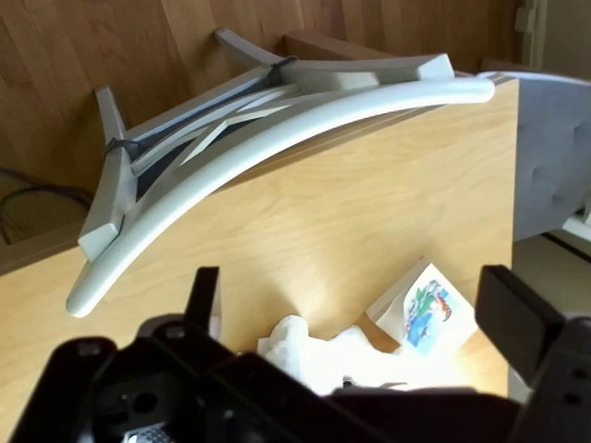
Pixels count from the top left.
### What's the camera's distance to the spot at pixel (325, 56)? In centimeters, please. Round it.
109 centimeters

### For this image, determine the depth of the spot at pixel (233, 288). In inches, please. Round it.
26 inches

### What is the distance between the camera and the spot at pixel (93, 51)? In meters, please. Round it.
1.13 meters

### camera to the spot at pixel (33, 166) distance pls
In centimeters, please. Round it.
119 centimeters

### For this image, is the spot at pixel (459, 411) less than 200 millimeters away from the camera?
yes

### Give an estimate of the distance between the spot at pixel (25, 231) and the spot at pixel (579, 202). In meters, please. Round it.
1.58 meters

